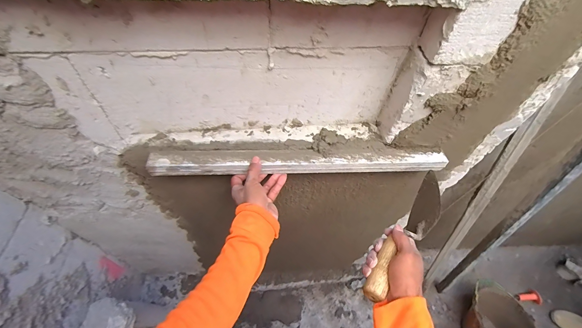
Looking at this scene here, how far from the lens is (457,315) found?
4.418 feet

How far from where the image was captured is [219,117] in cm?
51.3

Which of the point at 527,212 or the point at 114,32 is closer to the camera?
the point at 114,32

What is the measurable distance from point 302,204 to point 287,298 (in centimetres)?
83.0

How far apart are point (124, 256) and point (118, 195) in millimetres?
526

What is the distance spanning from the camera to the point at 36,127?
0.46 m

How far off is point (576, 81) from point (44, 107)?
1.02 metres

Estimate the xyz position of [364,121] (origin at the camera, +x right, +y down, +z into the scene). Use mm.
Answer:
(163, -94, 582)

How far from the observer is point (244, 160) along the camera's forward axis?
1.666 ft

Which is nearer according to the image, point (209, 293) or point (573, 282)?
point (209, 293)

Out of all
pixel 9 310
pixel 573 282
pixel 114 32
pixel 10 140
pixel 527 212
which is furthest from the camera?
pixel 573 282

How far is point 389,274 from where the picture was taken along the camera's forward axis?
396 millimetres

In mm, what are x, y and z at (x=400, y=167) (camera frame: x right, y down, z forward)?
(229, 8, 547)

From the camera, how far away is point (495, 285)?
4.361 feet

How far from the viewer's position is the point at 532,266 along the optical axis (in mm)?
1537

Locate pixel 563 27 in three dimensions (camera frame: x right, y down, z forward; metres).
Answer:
(0.372, -0.186, 0.356)

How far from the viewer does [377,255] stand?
439mm

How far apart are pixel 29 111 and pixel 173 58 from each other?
262 millimetres

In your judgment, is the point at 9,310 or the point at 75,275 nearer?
the point at 9,310

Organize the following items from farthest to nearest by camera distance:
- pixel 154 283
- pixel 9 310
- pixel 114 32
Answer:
pixel 154 283 > pixel 9 310 > pixel 114 32

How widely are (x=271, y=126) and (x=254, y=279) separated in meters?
0.29

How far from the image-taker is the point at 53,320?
71.8 cm

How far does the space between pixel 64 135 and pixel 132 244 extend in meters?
0.58
